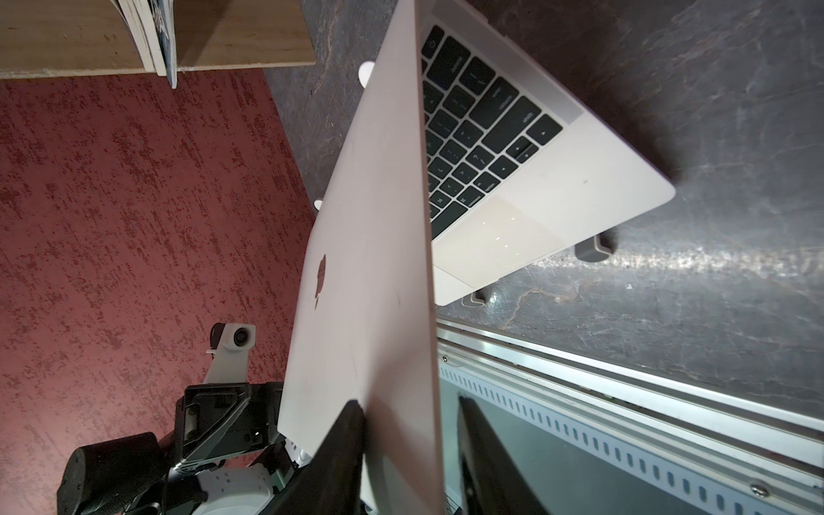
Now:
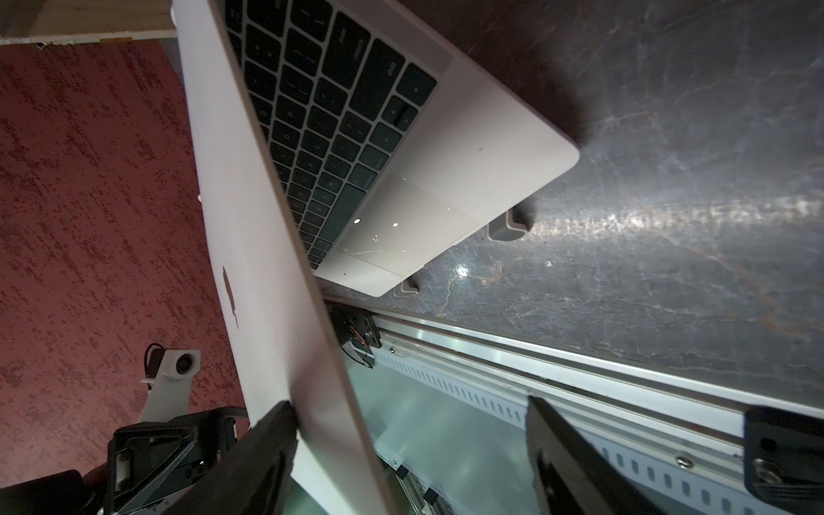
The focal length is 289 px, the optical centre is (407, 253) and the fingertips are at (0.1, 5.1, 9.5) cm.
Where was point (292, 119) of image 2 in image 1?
[429, 148]
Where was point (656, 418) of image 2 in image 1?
[730, 444]
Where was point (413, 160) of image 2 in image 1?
[521, 186]
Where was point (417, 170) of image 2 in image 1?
[521, 195]
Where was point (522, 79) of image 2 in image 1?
[624, 127]
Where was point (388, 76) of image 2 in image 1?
[523, 122]
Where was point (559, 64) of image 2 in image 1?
[661, 118]
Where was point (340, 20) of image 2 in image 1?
[498, 82]
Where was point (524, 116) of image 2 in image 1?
[632, 159]
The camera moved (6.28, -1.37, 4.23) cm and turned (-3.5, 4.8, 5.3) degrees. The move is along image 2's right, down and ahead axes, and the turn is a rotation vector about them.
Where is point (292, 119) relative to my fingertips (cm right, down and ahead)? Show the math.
Match in image 1: (429, 148)
Lens distortion: small
Corrected for the turn = (429, 148) rotated by (3.5, -4.8, -5.3) degrees = (394, 127)
Shift in x = 394 − 292 = 102 px
Pixels from centre = 394 − 407 = -13 px
Depth = (focal length × move right − pixels from centre × move ahead) ÷ shift = (289 × 6.28 − (-13) × 4.23) ÷ 102 = (1814.92 − (-54.99)) ÷ 102 = 1869.91 ÷ 102 = 18.3 cm
Right of the camera ≈ -7.2 cm
Down from the camera ≈ -7.9 cm
Offset = (right, down, depth) − fingertips = (-7.2, -7.9, 18.3) − (0.1, 5.1, 9.5) = (-7.3, -13.0, 8.8) cm
Between the fingers? no
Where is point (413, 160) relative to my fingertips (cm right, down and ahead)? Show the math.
Match in image 1: (521, 186)
Lens distortion: small
Corrected for the turn = (521, 186) rotated by (3.5, -4.8, -5.3) degrees = (488, 160)
Shift in x = 488 − 413 = 75 px
Pixels from centre = 488 − 407 = 81 px
Depth = (focal length × move right − pixels from centre × move ahead) ÷ shift = (289 × 6.28 − 81 × 4.23) ÷ 75 = (1814.92 − 342.63) ÷ 75 = 1472.29 ÷ 75 = 19.6 cm
Right of the camera ≈ 0.4 cm
Down from the camera ≈ -5.9 cm
Offset = (right, down, depth) − fingertips = (0.4, -5.9, 19.6) − (0.1, 5.1, 9.5) = (0.3, -11.0, 10.1) cm
Between the fingers? no
